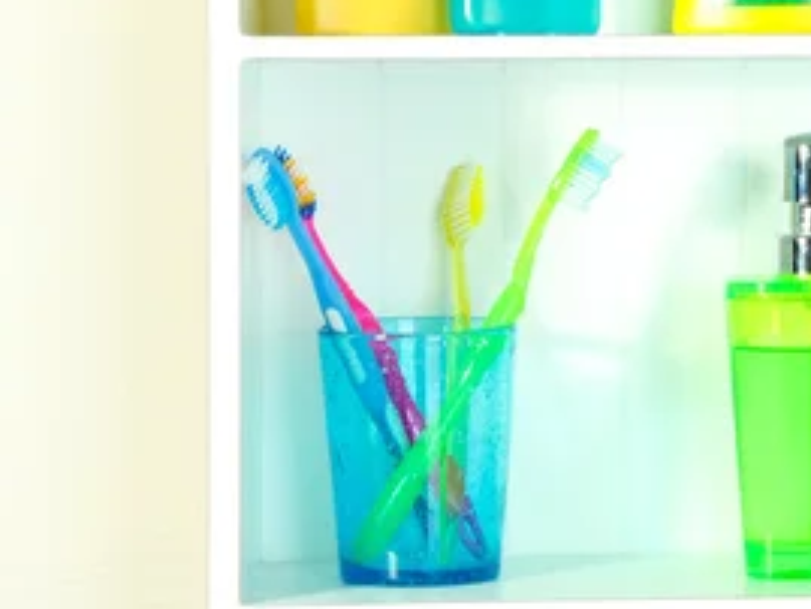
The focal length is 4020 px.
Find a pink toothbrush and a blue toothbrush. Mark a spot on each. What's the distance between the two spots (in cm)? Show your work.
Pink toothbrush: pixel (387, 360), depth ≈ 151.4 cm
Blue toothbrush: pixel (327, 293), depth ≈ 153.3 cm
Gap across the image ≈ 3.5 cm
Depth gap = 153.3 − 151.4 = 1.9 cm
Total distance = √(gap across the image² + depth gap²) = √(3.5² + 1.9²) = 4.0 cm
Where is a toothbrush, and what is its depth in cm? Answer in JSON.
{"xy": [489, 348], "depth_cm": 151.7}
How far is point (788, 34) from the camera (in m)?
1.50
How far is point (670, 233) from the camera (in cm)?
159.0
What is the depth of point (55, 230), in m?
1.60
